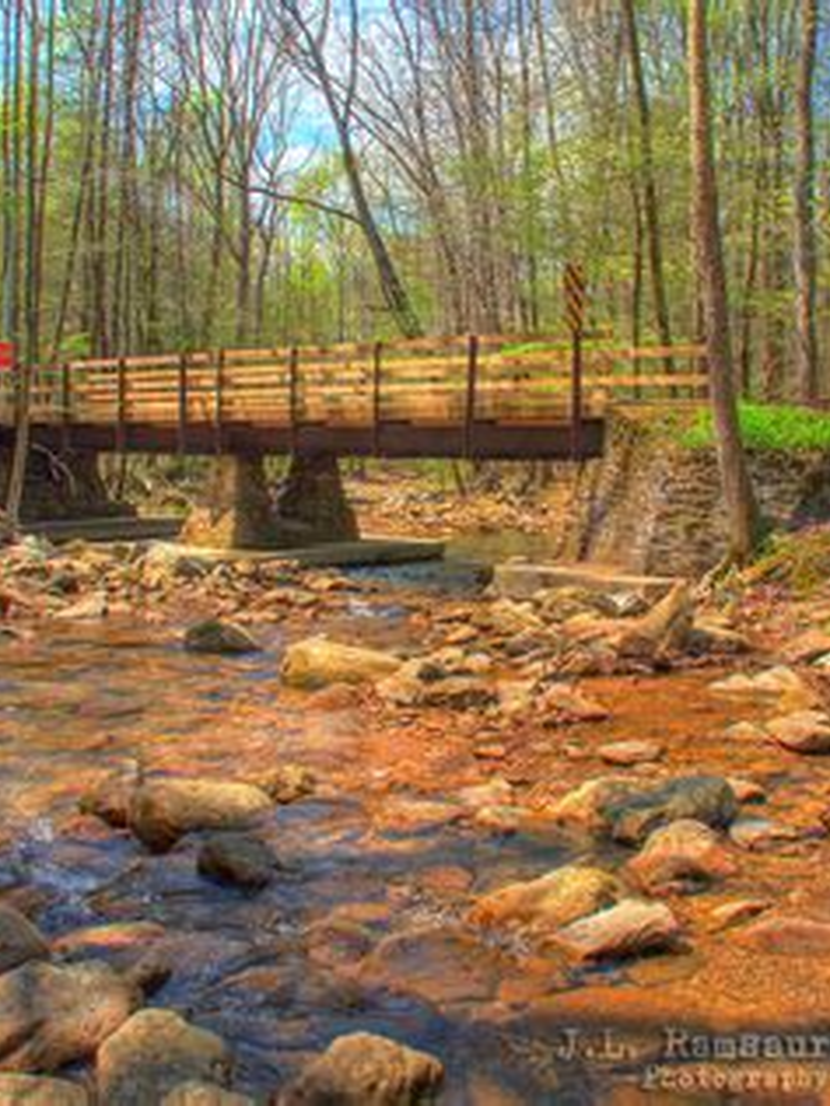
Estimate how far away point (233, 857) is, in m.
5.160
